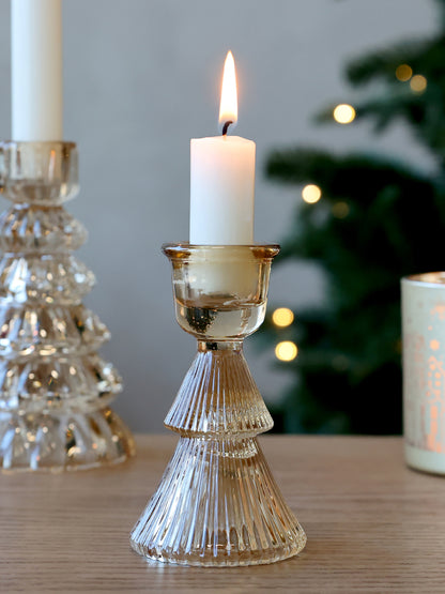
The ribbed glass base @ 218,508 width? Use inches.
2.0

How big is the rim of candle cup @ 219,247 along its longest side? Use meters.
0.041

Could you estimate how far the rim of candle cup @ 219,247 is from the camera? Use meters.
0.465

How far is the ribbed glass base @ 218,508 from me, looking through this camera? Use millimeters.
475

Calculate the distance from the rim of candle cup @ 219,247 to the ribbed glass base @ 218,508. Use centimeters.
9.1

